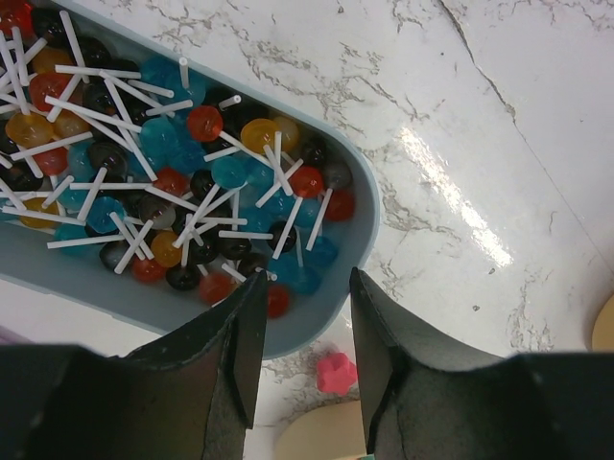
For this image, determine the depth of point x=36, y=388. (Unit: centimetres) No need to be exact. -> 3 centimetres
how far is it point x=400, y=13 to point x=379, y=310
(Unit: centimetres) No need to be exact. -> 14 centimetres
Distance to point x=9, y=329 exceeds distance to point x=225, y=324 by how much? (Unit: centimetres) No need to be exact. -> 10 centimetres
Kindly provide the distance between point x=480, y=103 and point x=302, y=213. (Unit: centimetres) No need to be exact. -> 10 centimetres
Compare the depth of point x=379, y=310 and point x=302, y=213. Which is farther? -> point x=302, y=213
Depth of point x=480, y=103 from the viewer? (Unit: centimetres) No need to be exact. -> 18 centimetres
